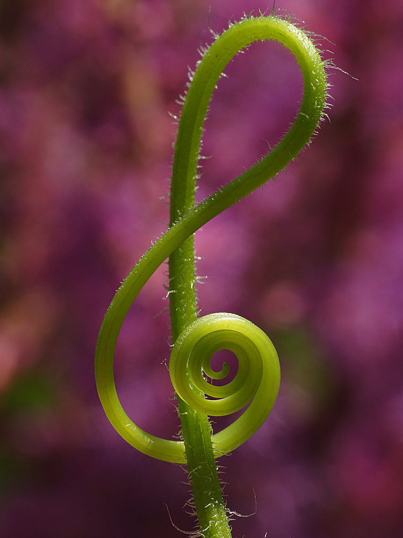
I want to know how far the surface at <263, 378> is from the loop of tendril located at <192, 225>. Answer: 1.5 centimeters
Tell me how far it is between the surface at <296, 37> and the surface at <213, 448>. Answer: 3.8 centimeters
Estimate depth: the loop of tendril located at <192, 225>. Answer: 7.4 centimeters
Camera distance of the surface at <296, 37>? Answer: 7.1 centimeters
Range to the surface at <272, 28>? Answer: 7.2 centimeters
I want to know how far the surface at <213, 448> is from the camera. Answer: 7.7 centimeters
